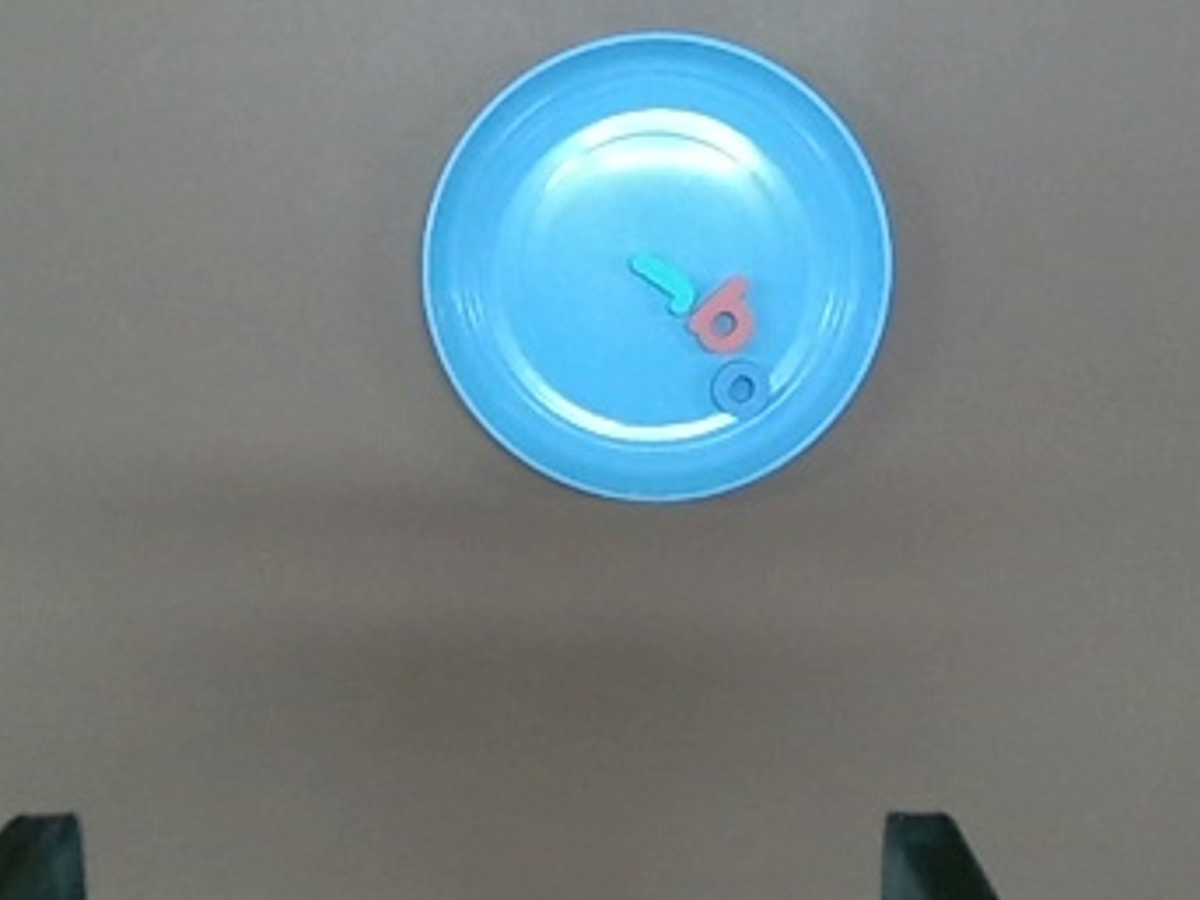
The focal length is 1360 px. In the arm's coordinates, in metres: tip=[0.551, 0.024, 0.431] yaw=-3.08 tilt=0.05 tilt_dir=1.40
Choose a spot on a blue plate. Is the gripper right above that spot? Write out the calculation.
Blue plate: pixel (659, 229)
Spot straight below the gripper: (561, 342)
Gap right in the picture ~ 0.043 m
Gap up in the picture ~ 0.047 m
Picture right, in the arm's axes = (cos(yaw), sin(yaw)) = (cos(-3.08), sin(-3.08)) = (-0.998, -0.062)
Picture up, in the arm's axes = (-sin(yaw), cos(yaw)) = (0.062, -0.998)
Move = gap right * picture right + gap up * picture up = 0.043 * (-0.998, -0.062) + 0.047 * (0.062, -0.998) = (-0.040, -0.050) m
New position = tip + move = (0.551, 0.024) + (-0.040, -0.050) = (0.511, -0.026) m
Distance to move = sqrt((-0.040)**2 + (-0.050)**2) = 0.064 m
Lined up (within 0.02 m)? 0.064 >= 0.02, so no
